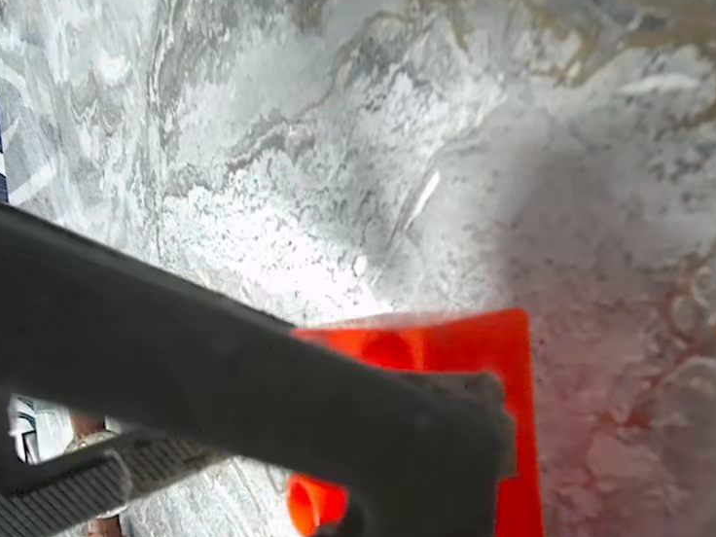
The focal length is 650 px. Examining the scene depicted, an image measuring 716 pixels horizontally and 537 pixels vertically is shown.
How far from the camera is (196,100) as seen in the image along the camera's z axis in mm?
183

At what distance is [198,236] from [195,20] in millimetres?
53

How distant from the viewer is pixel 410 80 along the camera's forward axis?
0.115m

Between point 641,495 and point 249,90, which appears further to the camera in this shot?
point 249,90

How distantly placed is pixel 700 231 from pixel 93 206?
256mm

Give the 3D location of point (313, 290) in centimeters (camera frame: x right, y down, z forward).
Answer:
(-1.0, 0.5, 14.4)

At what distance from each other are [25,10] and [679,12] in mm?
327

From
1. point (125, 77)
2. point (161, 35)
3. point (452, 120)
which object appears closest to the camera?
point (452, 120)

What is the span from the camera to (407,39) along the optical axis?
0.377ft

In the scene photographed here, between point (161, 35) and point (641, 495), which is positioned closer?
point (641, 495)

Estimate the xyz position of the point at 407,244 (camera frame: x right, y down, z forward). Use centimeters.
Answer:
(0.8, -0.3, 11.9)

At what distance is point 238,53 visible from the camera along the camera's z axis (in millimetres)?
161

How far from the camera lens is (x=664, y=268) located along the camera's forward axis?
8.2 cm

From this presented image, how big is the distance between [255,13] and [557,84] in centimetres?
8.3

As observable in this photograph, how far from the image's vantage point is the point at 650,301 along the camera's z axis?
84mm

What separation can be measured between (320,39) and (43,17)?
8.77 inches

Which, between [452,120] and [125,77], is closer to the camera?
[452,120]

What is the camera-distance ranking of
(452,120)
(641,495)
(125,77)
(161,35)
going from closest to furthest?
(641,495), (452,120), (161,35), (125,77)

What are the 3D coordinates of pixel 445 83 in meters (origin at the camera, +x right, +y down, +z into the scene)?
(0.013, -0.026, 0.109)

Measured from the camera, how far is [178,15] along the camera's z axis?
0.186m

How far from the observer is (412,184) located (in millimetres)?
116

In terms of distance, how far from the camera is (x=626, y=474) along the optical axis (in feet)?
0.287

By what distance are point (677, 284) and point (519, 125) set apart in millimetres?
31
